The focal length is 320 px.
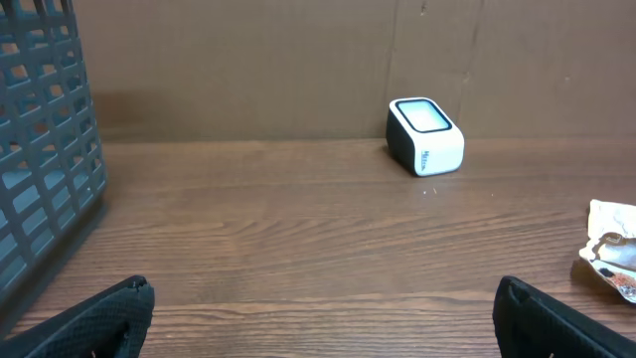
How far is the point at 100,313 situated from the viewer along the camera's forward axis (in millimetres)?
73

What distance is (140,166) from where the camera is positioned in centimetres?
51.6

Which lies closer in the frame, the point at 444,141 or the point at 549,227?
the point at 549,227

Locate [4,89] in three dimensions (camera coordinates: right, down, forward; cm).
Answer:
(-23.5, -6.7, 23.8)

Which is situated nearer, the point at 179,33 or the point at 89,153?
the point at 89,153

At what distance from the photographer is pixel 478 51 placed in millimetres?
563

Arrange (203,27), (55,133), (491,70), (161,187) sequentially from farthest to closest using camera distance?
(491,70) > (203,27) > (161,187) > (55,133)

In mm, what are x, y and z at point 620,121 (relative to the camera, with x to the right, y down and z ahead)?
(603, -116, 641)

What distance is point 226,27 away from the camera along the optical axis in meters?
0.53

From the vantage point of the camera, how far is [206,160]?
0.54m

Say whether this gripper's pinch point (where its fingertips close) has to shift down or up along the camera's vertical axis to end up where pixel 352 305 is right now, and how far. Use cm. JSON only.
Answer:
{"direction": "down", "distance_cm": 8.0}

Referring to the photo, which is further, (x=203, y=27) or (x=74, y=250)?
(x=203, y=27)

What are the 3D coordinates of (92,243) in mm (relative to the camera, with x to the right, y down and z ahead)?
(-254, 71, 357)

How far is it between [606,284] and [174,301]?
415 mm

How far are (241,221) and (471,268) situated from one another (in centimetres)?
26.5

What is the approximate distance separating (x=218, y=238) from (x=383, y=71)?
401mm

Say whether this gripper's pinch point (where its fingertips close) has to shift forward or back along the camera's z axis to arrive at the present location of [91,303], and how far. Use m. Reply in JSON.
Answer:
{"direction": "back", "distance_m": 0.022}

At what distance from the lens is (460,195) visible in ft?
1.49

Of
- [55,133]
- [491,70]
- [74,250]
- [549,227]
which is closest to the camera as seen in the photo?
[55,133]

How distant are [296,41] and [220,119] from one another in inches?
7.85

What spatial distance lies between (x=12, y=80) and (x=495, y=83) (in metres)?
0.67

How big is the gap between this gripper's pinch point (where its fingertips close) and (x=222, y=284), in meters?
0.24

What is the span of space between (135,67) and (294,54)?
0.898ft

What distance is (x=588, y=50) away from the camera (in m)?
0.57

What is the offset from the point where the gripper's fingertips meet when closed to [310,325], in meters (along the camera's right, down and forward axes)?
(-0.007, 0.090, 0.177)

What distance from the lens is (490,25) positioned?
54.3 centimetres

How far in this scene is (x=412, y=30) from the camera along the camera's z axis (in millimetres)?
542
